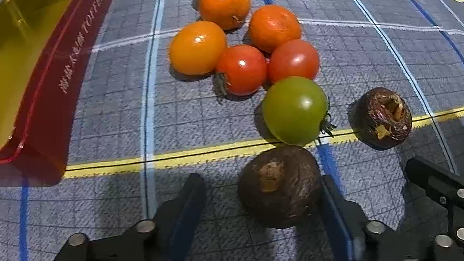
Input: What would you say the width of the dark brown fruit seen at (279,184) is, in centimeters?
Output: That'd be about 3.9 centimeters.
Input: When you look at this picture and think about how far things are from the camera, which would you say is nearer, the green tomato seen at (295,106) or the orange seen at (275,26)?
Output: Should be the green tomato.
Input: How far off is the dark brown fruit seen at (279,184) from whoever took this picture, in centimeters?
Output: The depth is 10.3 centimeters.
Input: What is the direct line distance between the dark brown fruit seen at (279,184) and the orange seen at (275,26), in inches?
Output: Straight line: 4.0 inches.
